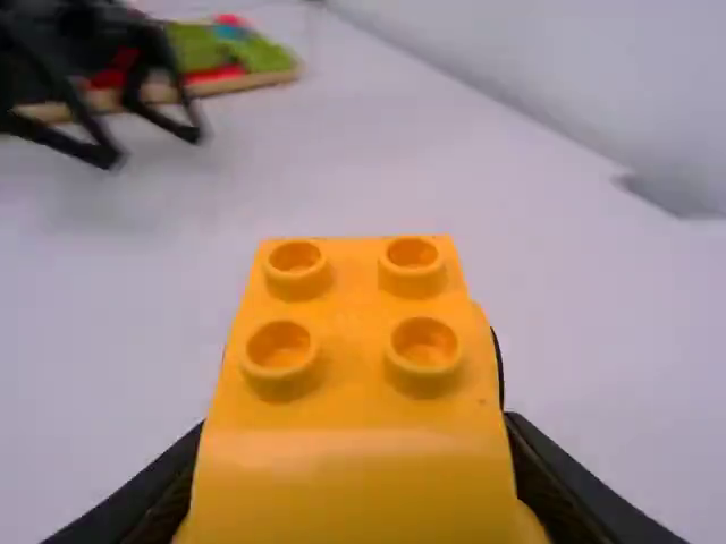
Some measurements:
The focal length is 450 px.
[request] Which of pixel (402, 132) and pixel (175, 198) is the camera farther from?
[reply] pixel (402, 132)
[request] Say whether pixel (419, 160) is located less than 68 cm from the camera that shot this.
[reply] Yes.
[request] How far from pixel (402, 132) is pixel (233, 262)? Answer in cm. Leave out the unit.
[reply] 22.9
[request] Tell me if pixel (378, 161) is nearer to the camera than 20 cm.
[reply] No.
